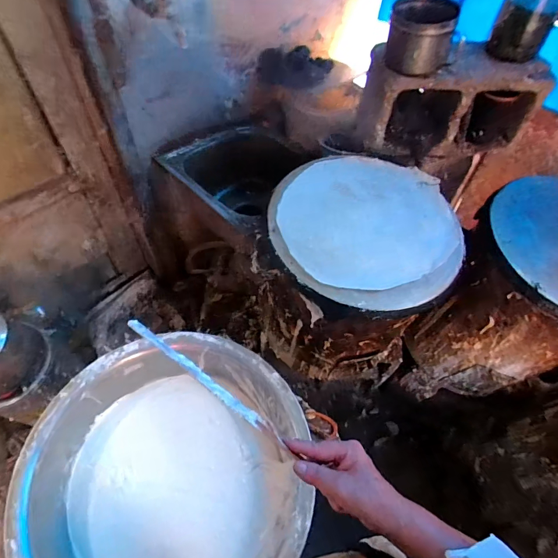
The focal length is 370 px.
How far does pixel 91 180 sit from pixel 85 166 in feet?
0.165

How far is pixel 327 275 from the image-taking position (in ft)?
2.130

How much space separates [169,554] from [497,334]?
811 millimetres

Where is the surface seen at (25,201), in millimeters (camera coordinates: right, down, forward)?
(-683, -208, 1006)

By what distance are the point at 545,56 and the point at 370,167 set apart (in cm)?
56.9

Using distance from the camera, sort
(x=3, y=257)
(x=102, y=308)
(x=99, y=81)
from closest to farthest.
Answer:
(x=99, y=81), (x=3, y=257), (x=102, y=308)

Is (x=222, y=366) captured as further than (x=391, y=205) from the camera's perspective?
Yes

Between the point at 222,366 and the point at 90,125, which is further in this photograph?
the point at 90,125

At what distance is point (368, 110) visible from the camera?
90.0 centimetres

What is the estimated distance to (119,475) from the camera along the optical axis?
0.743 m

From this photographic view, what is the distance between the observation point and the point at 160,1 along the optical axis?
0.706 meters

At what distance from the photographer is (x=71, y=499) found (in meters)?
0.711

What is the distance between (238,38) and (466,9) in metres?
0.592

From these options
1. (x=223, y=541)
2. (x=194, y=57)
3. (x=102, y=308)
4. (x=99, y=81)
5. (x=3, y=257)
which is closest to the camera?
(x=223, y=541)

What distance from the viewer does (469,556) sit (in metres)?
0.315

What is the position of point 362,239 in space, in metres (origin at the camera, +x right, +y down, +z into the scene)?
(0.155, -0.074, 0.693)

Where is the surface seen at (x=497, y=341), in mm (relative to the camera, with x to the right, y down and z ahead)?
(505, 143, 853)

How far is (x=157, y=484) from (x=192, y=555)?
0.465ft

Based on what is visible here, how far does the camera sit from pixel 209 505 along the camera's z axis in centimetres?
71.6

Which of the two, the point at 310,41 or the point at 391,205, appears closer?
the point at 391,205

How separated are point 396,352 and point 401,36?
2.551 feet

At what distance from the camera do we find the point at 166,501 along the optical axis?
72.1cm

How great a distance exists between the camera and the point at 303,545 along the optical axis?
1.957 feet
